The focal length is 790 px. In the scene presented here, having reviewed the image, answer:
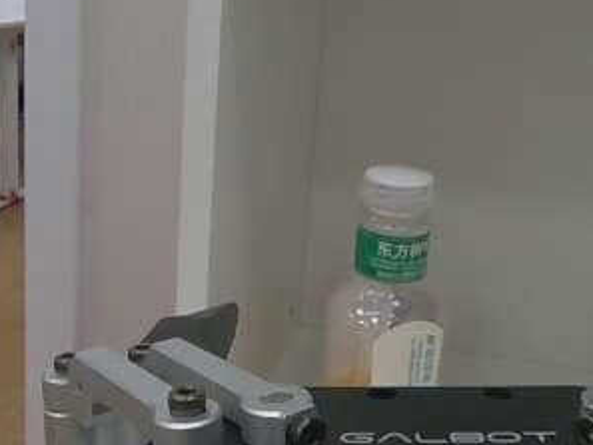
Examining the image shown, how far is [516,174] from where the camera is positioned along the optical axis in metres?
0.611

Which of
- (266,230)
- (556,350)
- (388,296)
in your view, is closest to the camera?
(388,296)

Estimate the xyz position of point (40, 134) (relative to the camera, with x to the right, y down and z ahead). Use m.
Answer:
(-0.218, -0.077, 0.697)

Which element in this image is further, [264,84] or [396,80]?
[396,80]

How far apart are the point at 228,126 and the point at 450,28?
0.808 feet

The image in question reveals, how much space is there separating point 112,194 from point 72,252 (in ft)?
0.207

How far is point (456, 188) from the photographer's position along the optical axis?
2.055ft

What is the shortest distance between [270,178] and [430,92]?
16.6cm

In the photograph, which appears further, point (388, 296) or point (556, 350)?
point (556, 350)

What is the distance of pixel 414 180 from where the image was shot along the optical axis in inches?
16.45

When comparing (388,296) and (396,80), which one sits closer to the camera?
(388,296)

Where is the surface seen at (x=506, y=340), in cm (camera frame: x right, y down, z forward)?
(17.5, 9.8, 65.5)

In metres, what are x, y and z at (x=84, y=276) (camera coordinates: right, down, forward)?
(-0.189, 0.047, 0.743)

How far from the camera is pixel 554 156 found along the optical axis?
600 millimetres

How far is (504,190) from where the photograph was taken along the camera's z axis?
24.32 inches

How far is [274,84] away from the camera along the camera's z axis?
1.636 feet

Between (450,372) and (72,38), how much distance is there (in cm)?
41.5

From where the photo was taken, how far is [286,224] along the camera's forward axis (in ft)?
1.933

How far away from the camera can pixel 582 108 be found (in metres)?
0.583

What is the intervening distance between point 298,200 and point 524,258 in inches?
7.44

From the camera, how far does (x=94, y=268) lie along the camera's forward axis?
739 millimetres

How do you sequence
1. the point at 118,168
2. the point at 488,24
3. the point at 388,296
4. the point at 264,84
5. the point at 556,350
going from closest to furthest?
the point at 388,296 < the point at 264,84 < the point at 488,24 < the point at 556,350 < the point at 118,168

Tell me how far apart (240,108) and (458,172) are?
0.804ft
